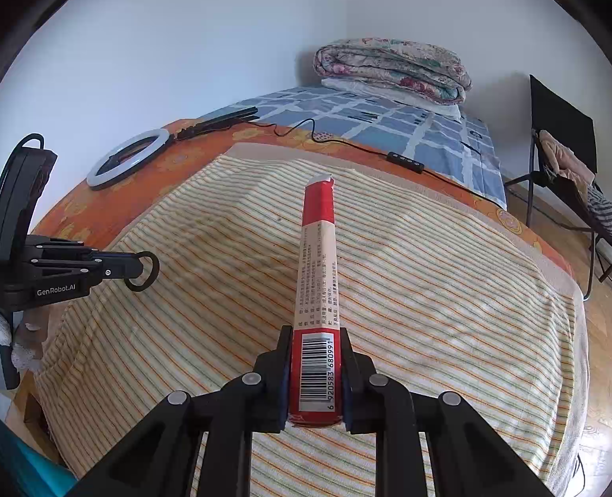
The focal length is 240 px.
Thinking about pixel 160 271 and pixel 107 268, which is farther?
pixel 160 271

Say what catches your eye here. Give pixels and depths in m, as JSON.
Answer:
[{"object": "flattened red carton", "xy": [317, 271], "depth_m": 0.112}]

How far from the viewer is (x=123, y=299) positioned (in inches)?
7.53

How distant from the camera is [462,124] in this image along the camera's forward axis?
817 millimetres

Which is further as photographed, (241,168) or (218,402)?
(241,168)

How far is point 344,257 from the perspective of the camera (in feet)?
0.737

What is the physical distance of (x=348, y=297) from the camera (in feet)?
0.647

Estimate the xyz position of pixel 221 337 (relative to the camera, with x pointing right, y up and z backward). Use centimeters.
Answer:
(-6.7, -6.8, -17.3)

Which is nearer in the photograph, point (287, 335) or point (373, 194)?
point (287, 335)

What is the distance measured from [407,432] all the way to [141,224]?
33.9 centimetres

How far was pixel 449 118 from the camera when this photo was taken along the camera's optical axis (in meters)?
0.847

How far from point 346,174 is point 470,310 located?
0.222m

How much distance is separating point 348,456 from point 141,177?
0.538 metres

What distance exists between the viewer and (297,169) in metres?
0.320

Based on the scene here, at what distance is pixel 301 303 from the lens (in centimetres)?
10.5

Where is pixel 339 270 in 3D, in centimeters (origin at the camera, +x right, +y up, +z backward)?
(3.0, -2.0, -21.4)

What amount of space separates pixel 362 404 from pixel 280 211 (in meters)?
0.228

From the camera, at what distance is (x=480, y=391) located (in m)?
0.134
